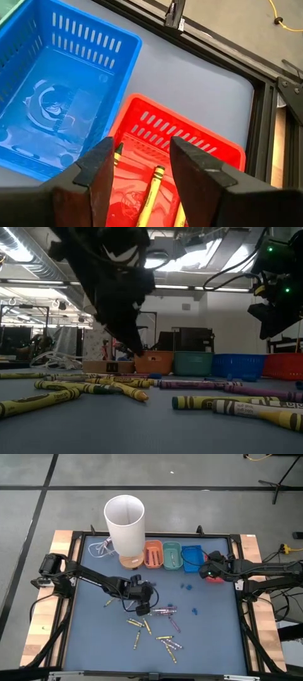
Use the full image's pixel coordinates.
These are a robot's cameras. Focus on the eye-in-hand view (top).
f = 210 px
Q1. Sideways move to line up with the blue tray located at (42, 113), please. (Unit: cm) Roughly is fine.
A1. 9 to the left

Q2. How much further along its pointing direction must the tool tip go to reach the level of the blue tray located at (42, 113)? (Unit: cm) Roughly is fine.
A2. 10

